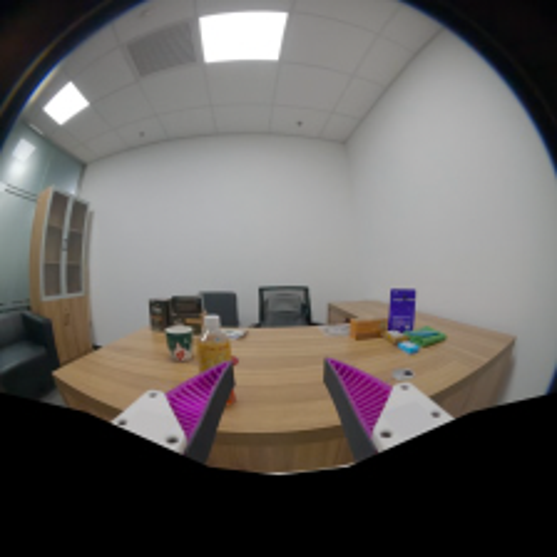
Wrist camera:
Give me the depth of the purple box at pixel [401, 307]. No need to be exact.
0.81 m.
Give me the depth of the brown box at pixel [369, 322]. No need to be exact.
0.80 m.
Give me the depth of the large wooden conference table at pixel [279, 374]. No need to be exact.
0.53 m.
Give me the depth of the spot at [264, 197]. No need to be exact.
2.14 m.
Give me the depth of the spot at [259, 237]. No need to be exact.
2.13 m.
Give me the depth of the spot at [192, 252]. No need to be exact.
2.04 m.
